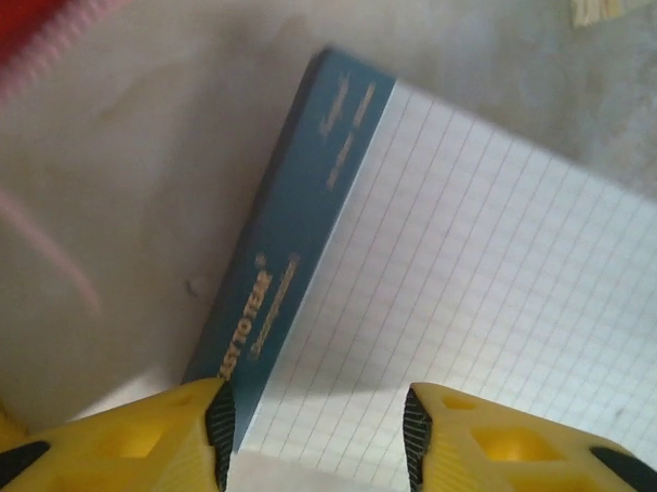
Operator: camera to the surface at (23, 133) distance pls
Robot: About 3.1 in.
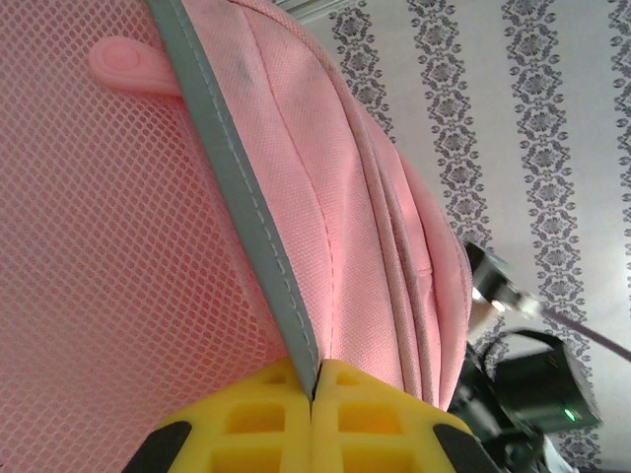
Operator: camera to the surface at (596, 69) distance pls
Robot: About 22.8 in.
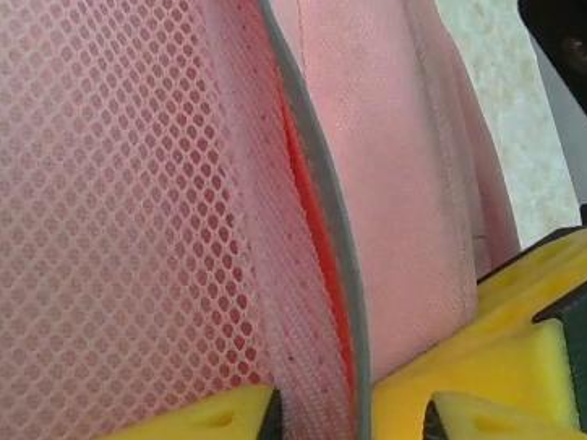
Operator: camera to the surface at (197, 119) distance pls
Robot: About 3.8 in.
